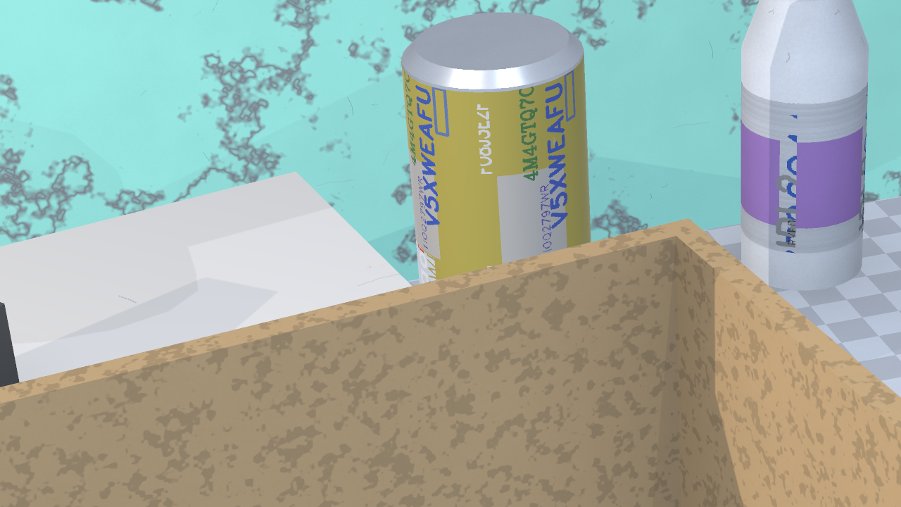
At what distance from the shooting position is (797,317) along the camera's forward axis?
365 mm

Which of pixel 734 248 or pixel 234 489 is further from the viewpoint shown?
pixel 734 248

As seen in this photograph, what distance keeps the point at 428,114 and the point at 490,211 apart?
0.109ft

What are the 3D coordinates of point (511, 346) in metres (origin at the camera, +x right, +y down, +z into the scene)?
(0.012, 0.018, 0.393)

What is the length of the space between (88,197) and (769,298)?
0.588 meters

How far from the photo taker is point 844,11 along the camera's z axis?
685 mm

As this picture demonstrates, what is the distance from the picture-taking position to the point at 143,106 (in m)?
0.904

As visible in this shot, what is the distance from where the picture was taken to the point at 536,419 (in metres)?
0.402

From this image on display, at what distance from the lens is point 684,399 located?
1.348ft

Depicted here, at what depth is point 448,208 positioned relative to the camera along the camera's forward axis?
591mm

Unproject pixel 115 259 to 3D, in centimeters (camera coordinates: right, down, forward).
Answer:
(-12.8, 0.2, 77.8)

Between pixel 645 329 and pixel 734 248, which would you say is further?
pixel 734 248

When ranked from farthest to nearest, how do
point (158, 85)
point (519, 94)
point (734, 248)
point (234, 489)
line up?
point (158, 85), point (734, 248), point (519, 94), point (234, 489)

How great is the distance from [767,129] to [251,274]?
0.653ft

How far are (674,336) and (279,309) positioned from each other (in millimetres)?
345

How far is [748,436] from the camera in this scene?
0.386m

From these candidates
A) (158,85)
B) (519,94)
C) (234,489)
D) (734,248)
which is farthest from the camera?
(158,85)

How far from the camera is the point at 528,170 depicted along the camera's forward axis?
0.582 meters

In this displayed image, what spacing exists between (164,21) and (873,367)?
0.368 m

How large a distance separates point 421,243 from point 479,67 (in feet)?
0.210

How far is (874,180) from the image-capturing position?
3.321ft

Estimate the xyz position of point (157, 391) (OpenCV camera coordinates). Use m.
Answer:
(-0.053, 0.025, 0.368)
